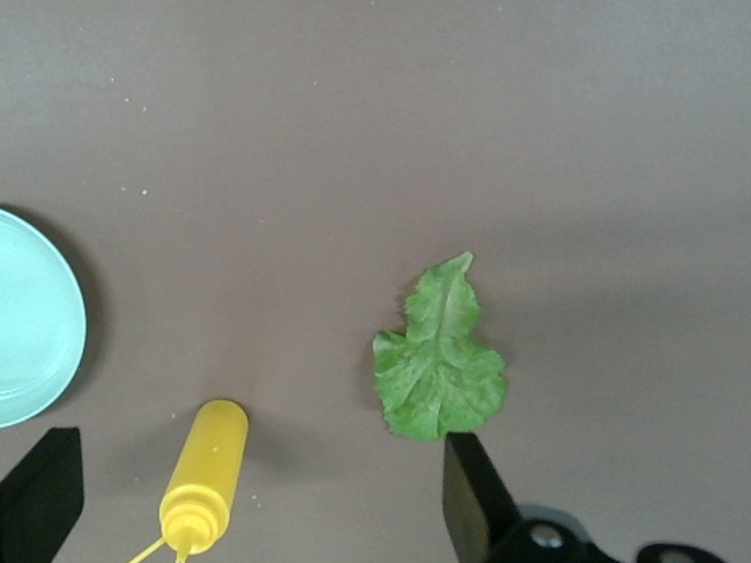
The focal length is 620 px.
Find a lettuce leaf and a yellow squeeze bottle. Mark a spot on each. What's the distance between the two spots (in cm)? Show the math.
Lettuce leaf: pixel (439, 381), depth: about 53.7 cm
Yellow squeeze bottle: pixel (198, 498), depth: about 41.2 cm
Offset in the image plane: about 19.3 cm
Depth offset = 53.7 - 41.2 = 12.5 cm
Distance = sqrt(offset in the image plane^2 + depth offset^2) = sqrt(19.3^2 + 12.5^2) = 23.0 cm
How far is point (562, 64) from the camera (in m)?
0.502
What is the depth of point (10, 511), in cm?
11.4
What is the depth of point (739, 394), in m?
0.550
